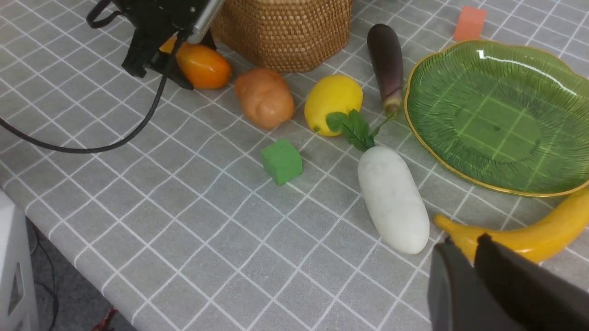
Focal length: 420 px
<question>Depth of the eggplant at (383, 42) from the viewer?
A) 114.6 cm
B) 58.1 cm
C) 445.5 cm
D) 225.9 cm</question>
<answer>B</answer>
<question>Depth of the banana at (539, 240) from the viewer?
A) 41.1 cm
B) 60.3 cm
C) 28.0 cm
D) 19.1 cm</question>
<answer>A</answer>
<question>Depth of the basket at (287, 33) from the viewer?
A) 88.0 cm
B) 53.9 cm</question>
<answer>B</answer>
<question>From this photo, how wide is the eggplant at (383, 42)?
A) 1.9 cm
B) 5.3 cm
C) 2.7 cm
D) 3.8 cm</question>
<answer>D</answer>
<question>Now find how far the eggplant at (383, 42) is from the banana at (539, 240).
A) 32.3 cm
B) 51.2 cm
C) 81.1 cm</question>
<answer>A</answer>
